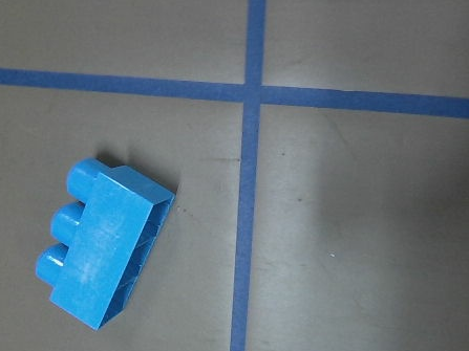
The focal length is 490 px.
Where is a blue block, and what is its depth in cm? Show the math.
Pixel: (107, 235)
Edges: (65, 310), (130, 168)
Size in the image = sqrt((130 - 65)**2 + (310 - 168)**2) = 156 px
True size ~ 9.8 cm
Distance = focal length * true size / size in the image = 490 * 9.8 / 156 = 30.8 cm
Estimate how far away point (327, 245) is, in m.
0.286
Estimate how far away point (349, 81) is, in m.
0.259
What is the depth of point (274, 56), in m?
0.265
